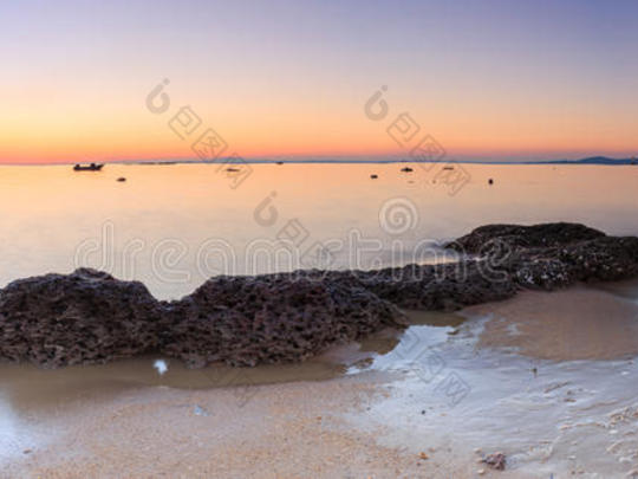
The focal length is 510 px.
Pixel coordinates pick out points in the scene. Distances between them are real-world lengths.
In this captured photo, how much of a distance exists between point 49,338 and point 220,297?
5.58 feet

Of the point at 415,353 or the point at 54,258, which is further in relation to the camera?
the point at 54,258

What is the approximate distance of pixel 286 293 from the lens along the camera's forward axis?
5.30 metres

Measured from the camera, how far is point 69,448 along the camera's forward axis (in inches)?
131

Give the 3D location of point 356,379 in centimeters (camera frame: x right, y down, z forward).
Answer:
(34, 128, 466)

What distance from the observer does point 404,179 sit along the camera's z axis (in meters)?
51.6

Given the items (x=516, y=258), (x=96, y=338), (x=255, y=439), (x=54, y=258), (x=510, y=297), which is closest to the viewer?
(x=255, y=439)

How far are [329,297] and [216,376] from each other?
148cm

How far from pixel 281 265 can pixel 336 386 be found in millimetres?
6788

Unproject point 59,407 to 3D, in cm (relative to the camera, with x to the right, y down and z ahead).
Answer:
(-210, 136, 404)

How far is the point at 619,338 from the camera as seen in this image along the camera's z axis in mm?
5474

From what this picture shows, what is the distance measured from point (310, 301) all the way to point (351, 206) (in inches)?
761

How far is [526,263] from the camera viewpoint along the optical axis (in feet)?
27.1

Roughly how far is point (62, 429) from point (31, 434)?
206 millimetres

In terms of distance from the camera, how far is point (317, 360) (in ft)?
16.8

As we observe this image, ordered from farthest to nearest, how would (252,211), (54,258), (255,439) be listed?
(252,211), (54,258), (255,439)

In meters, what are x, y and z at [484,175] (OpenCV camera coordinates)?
(18.83, -7.24, 58.20)

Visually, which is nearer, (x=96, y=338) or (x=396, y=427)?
(x=396, y=427)

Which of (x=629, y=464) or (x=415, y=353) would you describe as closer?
(x=629, y=464)

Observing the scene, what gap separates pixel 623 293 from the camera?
7.61 meters

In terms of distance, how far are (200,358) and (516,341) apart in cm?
337

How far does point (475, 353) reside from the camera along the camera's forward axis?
209 inches

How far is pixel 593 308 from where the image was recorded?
22.0 feet
